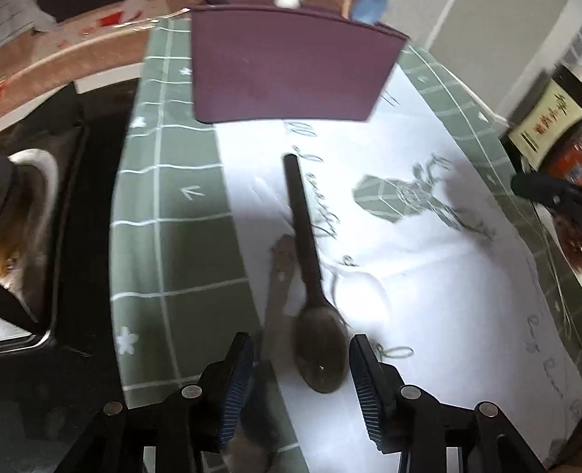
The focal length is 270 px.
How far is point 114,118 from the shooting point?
203mm

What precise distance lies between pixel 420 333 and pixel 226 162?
18.2 centimetres

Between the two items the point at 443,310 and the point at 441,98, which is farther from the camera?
the point at 441,98

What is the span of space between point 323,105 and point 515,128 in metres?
0.315

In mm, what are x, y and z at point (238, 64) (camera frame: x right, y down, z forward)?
(-41, -134, 178)

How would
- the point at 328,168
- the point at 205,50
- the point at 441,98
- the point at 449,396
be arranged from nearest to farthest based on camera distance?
the point at 449,396, the point at 205,50, the point at 328,168, the point at 441,98

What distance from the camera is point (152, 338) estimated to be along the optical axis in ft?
0.389

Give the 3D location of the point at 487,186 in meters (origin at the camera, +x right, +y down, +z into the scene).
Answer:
(0.240, -0.069, 0.271)

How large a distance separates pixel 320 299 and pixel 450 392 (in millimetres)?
109

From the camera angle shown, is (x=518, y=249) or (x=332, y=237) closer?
(x=332, y=237)

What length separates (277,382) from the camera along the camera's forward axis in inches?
4.90

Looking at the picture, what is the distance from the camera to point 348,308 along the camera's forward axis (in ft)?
0.505

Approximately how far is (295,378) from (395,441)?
79mm

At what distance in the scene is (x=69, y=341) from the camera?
10.6cm

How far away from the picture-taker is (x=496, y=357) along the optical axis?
0.153m

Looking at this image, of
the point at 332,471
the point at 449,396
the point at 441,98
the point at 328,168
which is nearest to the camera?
the point at 332,471

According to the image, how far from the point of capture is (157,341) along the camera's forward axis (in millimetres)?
119

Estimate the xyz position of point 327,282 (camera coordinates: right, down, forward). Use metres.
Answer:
(0.022, 0.028, 0.160)

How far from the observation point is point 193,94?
196mm

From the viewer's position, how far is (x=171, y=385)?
109 mm

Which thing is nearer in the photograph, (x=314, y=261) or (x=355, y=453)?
(x=355, y=453)

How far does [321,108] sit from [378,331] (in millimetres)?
200

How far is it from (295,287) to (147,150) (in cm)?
15.3
